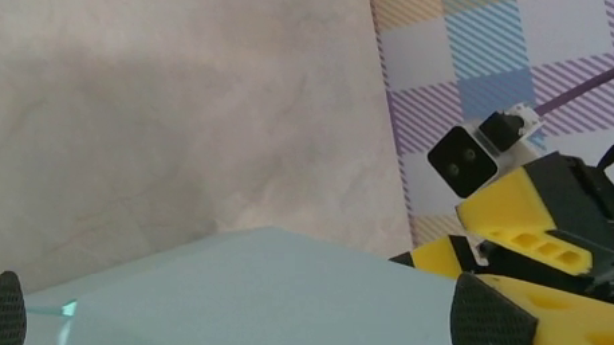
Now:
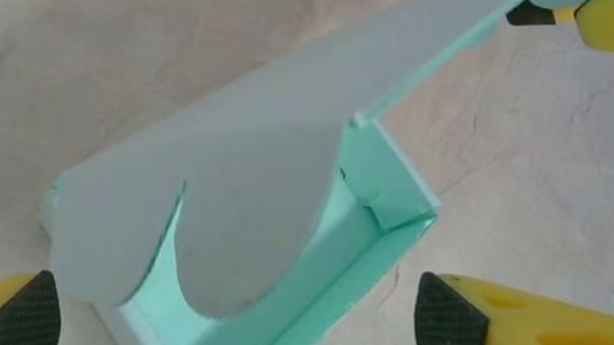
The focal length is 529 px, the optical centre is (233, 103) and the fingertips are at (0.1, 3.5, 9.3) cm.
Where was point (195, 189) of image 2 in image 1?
out of view
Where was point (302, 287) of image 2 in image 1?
out of view
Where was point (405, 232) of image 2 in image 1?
out of view
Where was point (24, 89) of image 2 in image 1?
[33, 151]
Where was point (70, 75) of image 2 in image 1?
[75, 158]
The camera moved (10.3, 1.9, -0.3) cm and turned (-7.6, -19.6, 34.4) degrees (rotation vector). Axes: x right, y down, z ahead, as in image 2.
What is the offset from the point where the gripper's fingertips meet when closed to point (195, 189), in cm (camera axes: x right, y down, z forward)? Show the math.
In image 1: out of view, so can't triangulate
Depth ~ 10.4 cm
Right of the camera = (x - centre x) * depth / focal length = (195 - 233) * 10.4 / 529 = -0.7 cm
Down from the camera = (y - centre y) * depth / focal length = (189 - 103) * 10.4 / 529 = 1.7 cm
Offset = (right, down, depth) - fingertips = (-0.7, 1.7, 10.4) - (0.1, 3.5, 9.3) = (-0.8, -1.8, 1.1) cm
Is that point where the fingertips would close? no
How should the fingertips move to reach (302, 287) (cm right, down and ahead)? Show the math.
In image 1: out of view, so can't triangulate
Depth ~ 24.7 cm
Right of the camera = (x - centre x) * depth / focal length = (302 - 233) * 24.7 / 529 = 3.2 cm
Down from the camera = (y - centre y) * depth / focal length = (287 - 103) * 24.7 / 529 = 8.6 cm
Offset = (right, down, depth) - fingertips = (3.2, 8.6, 24.7) - (0.1, 3.5, 9.3) = (3.1, 5.1, 15.4) cm
Is that point where the fingertips would close? no
